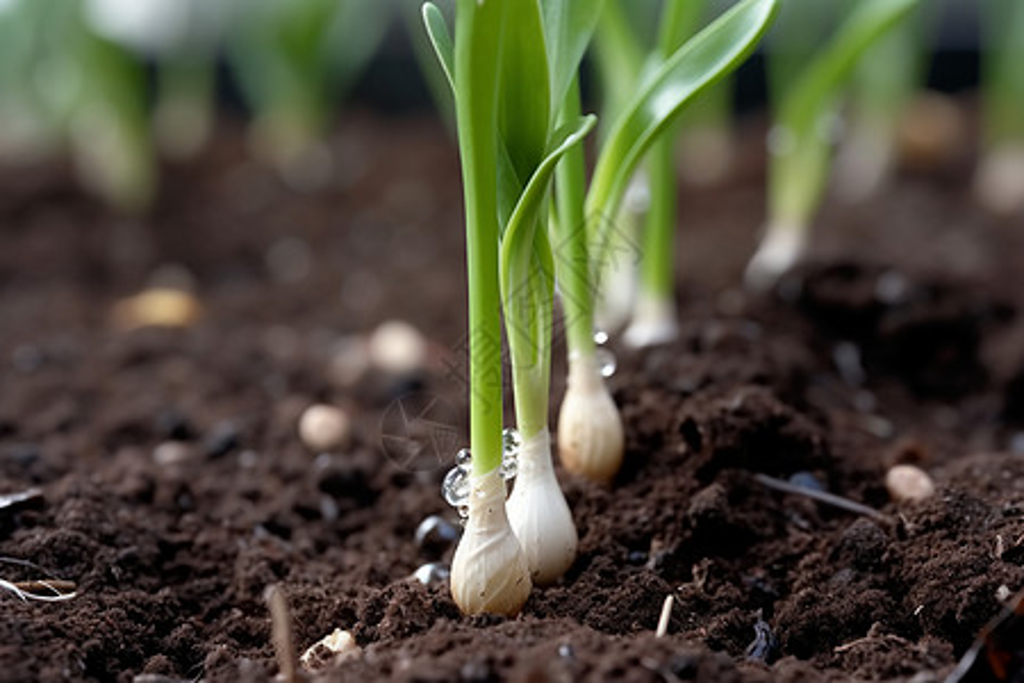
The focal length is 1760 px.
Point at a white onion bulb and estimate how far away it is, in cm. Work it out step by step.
Pixel: (542, 513)
Endpoints: (531, 438), (551, 581)
Size in pixels = √((551 - 531)² + (581 - 438)²) = 144 px
Actual size ≈ 2.4 cm
Depth = focal length × actual size / size in pixels = 1760 × 2.4 / 144 = 29.3 cm
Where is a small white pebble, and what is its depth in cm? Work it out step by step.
Pixel: (155, 310)
Endpoints: (112, 313), (201, 306)
Size in pixels = √((201 - 112)² + (313 - 306)²) = 89 px
Actual size ≈ 2.4 cm
Depth = focal length × actual size / size in pixels = 1760 × 2.4 / 89 = 47.5 cm
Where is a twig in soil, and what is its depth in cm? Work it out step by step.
Pixel: (820, 497)
Endpoints: (754, 476), (886, 517)
Size in pixels = √((886 - 754)² + (517 - 476)²) = 138 px
Actual size ≈ 2.5 cm
Depth = focal length × actual size / size in pixels = 1760 × 2.5 / 138 = 31.9 cm
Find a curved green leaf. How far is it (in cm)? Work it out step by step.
Pixel: (533, 258)
Endpoints: (517, 372), (556, 130)
Size in pixels = √((556 - 517)² + (372 - 130)²) = 245 px
Actual size ≈ 4.0 cm
Depth = focal length × actual size / size in pixels = 1760 × 4.0 / 245 = 28.7 cm
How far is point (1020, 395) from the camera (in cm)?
40.1
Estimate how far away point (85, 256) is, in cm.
54.5
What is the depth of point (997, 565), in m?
0.285
